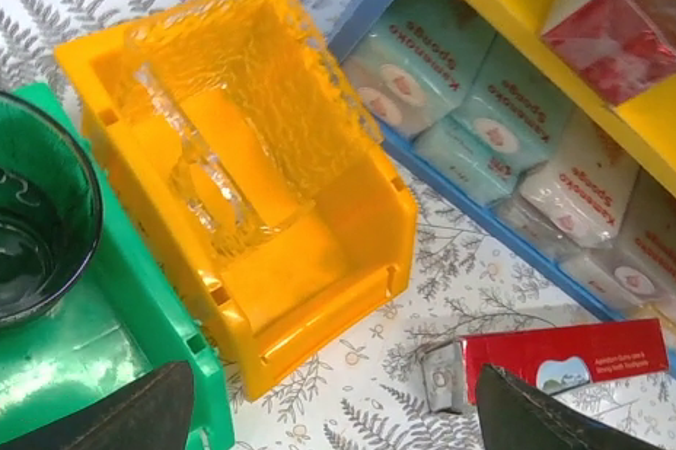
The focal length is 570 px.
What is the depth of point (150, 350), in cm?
28.6
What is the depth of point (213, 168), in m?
0.236
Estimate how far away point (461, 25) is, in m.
0.348
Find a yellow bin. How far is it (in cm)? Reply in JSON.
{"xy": [229, 130], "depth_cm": 34.3}
